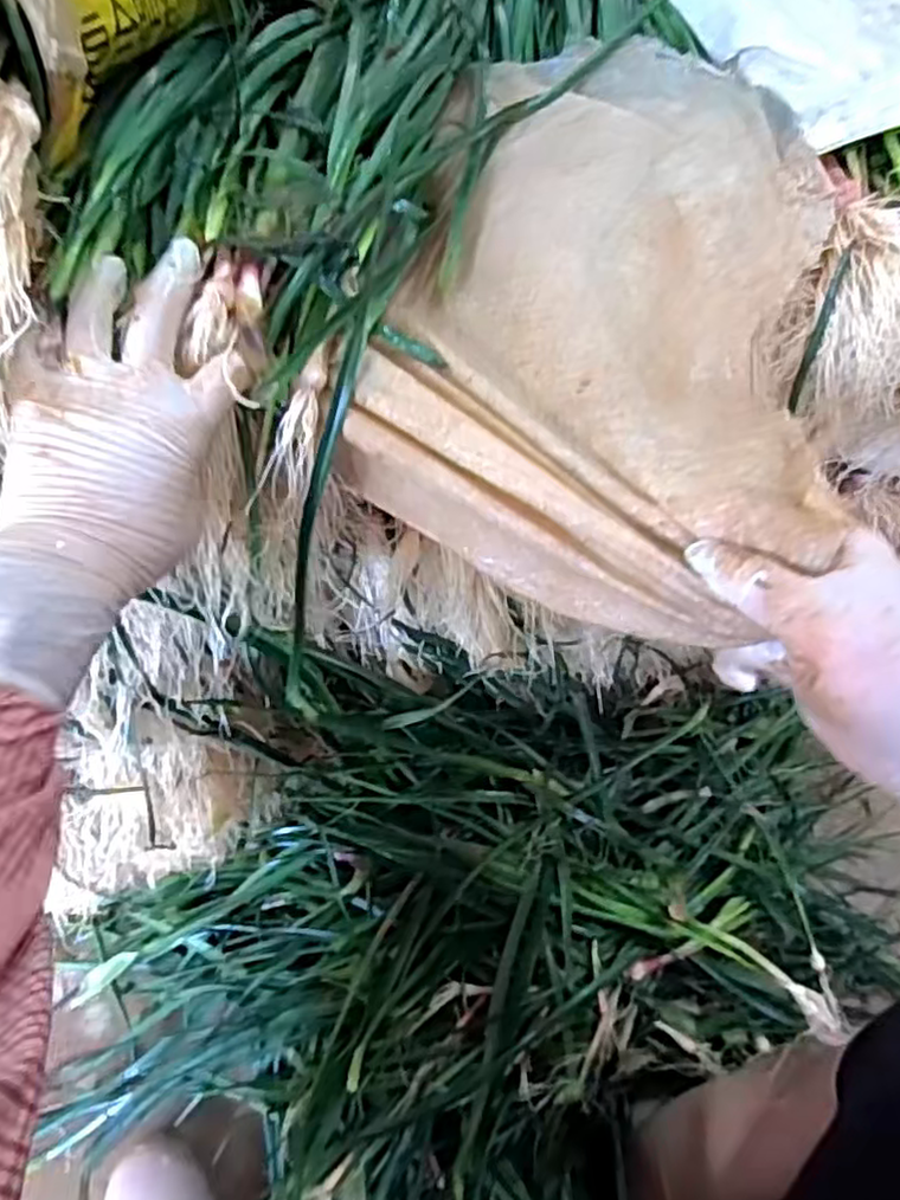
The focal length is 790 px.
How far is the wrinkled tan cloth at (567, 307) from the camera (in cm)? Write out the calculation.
Opposite edges: (640, 38), (640, 638)
Physical span ≈ 32.5 cm
Span in the image = 638 − 38 = 600 px
Distance from the camera = focal length × physical span ÷ span in the image = 790 × 32.5 ÷ 600 = 42.8 cm
